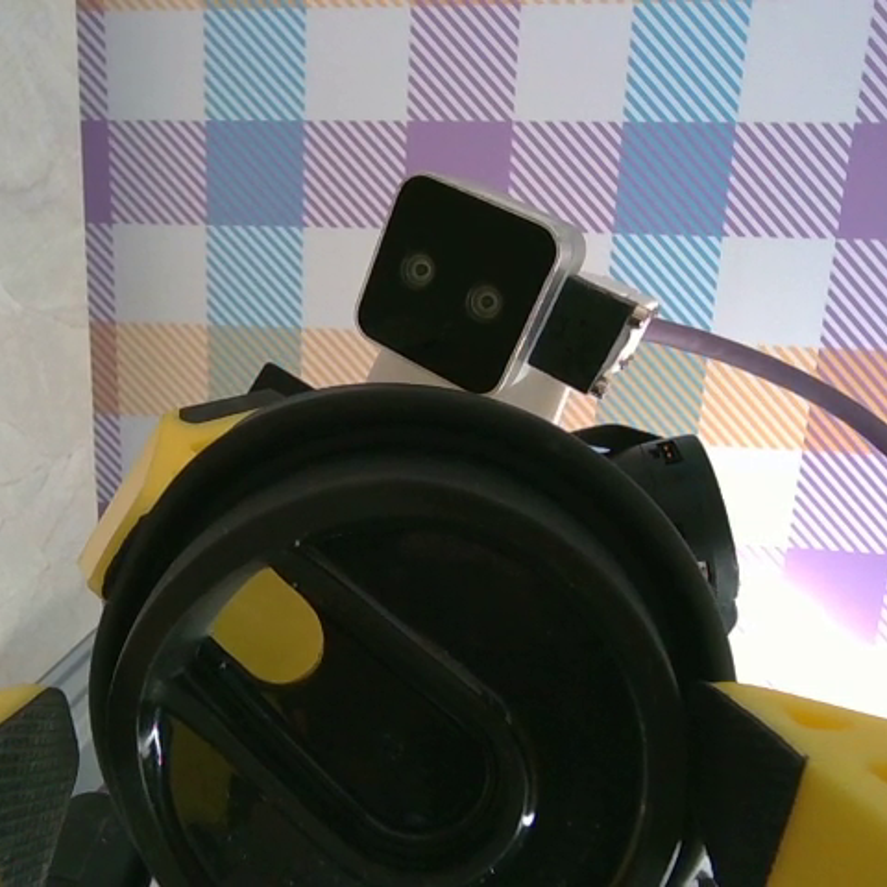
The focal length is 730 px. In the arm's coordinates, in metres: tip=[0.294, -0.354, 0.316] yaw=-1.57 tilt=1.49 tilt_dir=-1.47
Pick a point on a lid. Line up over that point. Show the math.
Lid: at (418, 666)
Where the gripper would land: (376, 720)
Offset right in the image ≈ 0.003 m
Offset up in the image ≈ 0.007 m
Image right, in the arm's axes = (cos(yaw), sin(yaw)) = (cos(-1.57), sin(-1.57)) = (0.001, -1.000)
Image up, in the arm's axes = (-sin(yaw), cos(yaw)) = (1.000, 0.001)
Move = offset right · image right + offset up · image up = 0.003 · (0.001, -1.000) + 0.007 · (1.000, 0.001) = (0.007, -0.003) m
Goal = tip + move = (0.294, -0.354) + (0.007, -0.003) = (0.301, -0.357) m
Distance to move = √(0.007² + (-0.003)²) = 0.008 m
Lined up already (within 0.02 m)? 0.008 < 0.02, so yes
